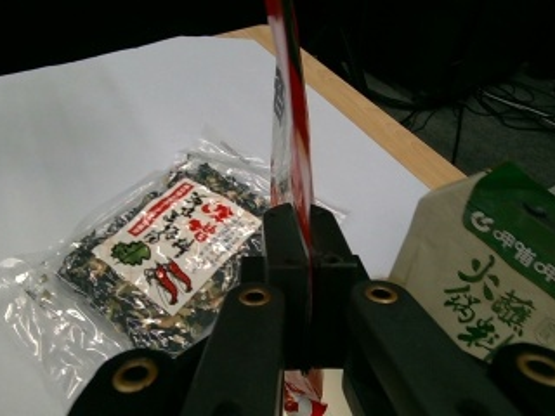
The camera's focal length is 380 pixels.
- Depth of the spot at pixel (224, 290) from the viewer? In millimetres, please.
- approximately 308 mm
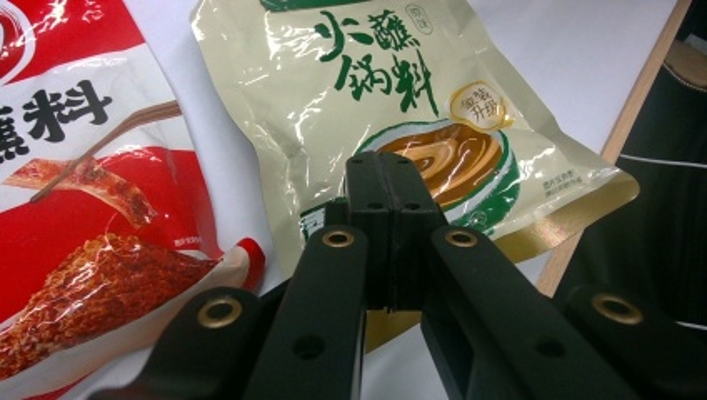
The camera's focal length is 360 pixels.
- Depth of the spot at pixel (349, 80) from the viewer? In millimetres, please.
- approximately 139 mm
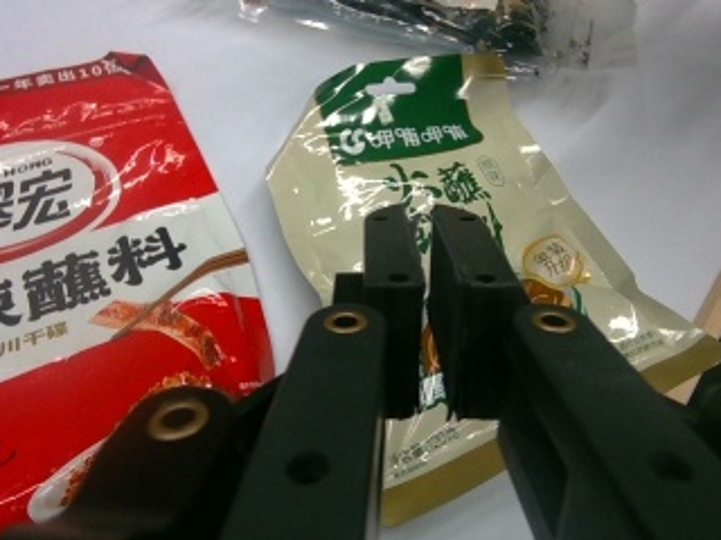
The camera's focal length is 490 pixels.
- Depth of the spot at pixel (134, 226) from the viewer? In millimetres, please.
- approximately 198 mm
